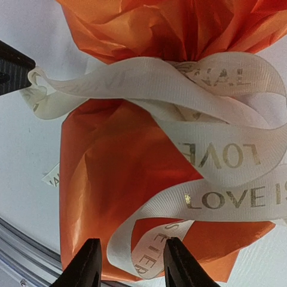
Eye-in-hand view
fingertip aim correction toward the ribbon at pixel [207, 101]: right: 0.026 meters and up: 0.070 meters
the small printed slip at pixel [53, 175] lateral side vs the fingertips: left
the small printed slip at pixel [53, 175] ahead of fingertips along the approach axis: 0.098 meters
tool tip to the ribbon at pixel [207, 101] along axis: 0.010 meters
